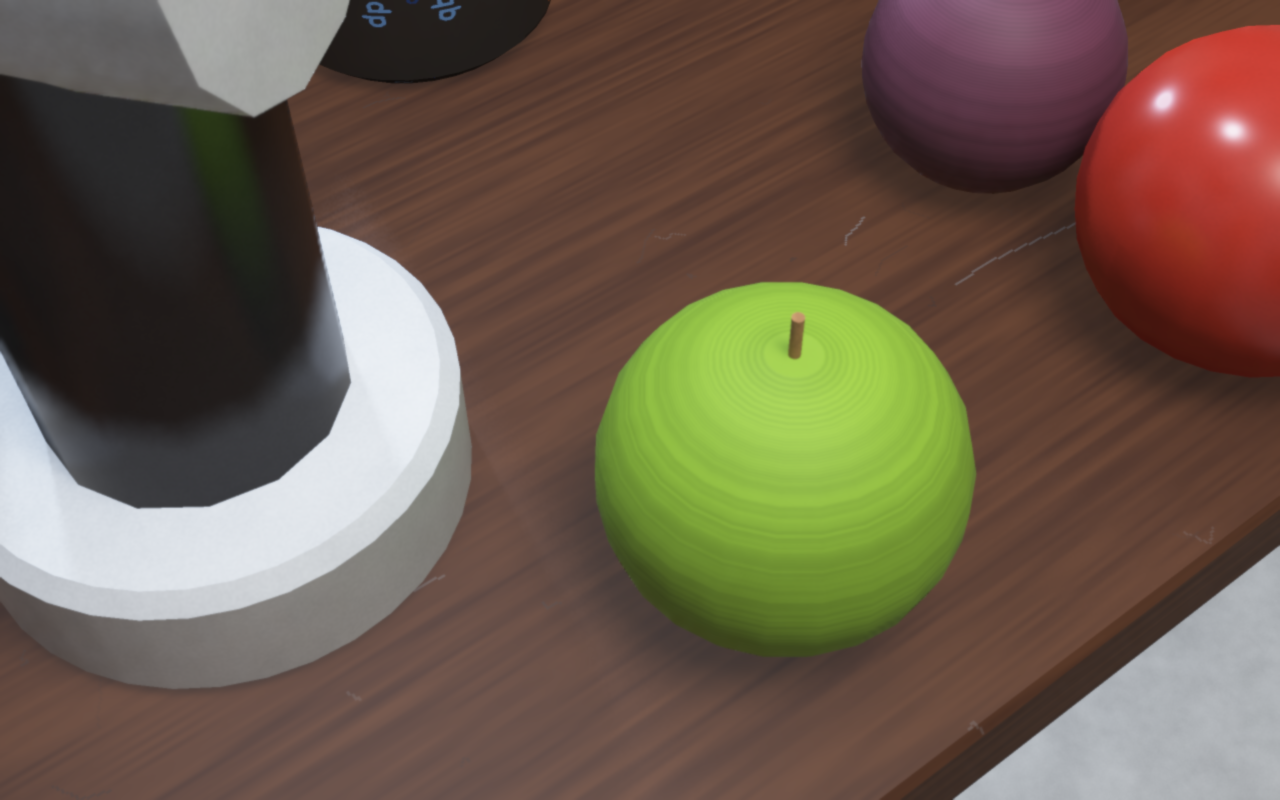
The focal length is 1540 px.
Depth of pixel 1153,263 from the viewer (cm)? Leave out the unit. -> 33.5
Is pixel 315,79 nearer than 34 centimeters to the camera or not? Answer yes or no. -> no
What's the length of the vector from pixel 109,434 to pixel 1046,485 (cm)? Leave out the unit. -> 20.3
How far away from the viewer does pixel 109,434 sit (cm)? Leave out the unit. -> 28.8
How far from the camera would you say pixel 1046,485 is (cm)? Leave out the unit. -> 35.2
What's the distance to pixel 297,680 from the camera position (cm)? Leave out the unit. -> 32.1
